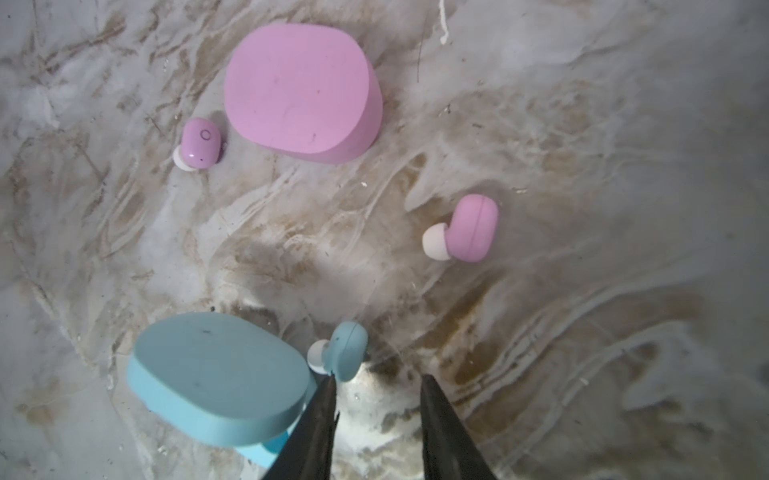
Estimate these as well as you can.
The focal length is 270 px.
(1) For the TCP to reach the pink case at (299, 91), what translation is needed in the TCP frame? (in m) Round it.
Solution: It's 0.02 meters to the left, 0.09 meters up and 0.04 meters forward.
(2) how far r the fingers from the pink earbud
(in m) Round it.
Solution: Close to 0.12 meters.
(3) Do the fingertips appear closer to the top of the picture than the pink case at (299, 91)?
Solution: No.
